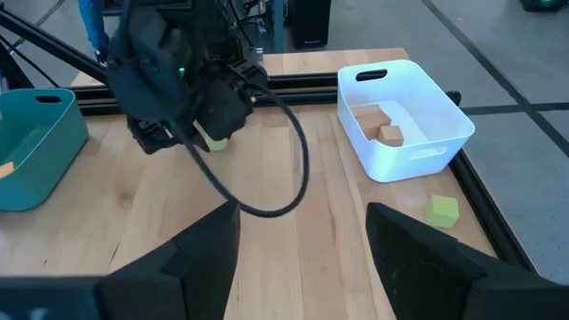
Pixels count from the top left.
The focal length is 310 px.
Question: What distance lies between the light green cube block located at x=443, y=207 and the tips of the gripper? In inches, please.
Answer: 13.7 in

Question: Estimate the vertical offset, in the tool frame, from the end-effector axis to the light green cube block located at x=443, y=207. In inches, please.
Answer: down 5.0 in

